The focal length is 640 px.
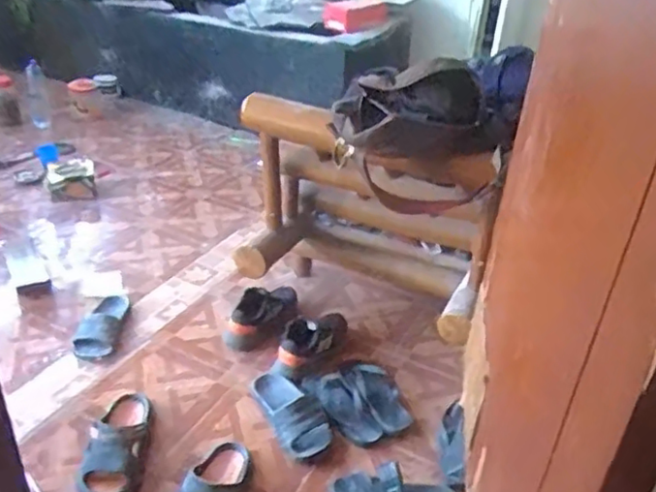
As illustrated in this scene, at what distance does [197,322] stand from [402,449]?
0.736m

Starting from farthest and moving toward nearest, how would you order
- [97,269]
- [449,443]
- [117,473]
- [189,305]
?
[97,269] → [189,305] → [449,443] → [117,473]

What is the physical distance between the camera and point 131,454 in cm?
142.7

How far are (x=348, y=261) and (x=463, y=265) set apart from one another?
0.421m

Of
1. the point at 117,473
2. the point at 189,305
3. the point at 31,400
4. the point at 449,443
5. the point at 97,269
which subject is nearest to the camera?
the point at 117,473

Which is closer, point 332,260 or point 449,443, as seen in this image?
point 449,443

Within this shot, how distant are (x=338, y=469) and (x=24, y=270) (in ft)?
5.230

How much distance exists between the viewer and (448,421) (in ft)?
5.141

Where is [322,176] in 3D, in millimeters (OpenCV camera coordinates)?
(-17, -204, 1877)

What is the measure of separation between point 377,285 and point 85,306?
3.144ft

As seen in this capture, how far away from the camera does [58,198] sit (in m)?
2.630

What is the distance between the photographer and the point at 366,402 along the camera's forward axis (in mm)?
1680

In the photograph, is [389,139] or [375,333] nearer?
[389,139]

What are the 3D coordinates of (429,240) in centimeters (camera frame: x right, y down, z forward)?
(29.5, -1.5, 184.4)

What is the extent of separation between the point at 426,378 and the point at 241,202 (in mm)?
1361

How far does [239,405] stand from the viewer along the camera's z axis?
1.660 m

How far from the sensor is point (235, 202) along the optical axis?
2881 mm

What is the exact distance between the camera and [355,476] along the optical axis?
4.656ft

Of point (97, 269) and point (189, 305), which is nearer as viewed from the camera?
point (189, 305)

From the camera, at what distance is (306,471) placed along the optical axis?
4.861ft

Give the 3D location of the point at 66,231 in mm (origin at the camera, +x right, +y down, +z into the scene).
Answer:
(-1027, -55, 2518)

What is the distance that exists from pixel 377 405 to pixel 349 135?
71.1cm

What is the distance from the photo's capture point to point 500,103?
60.09 inches
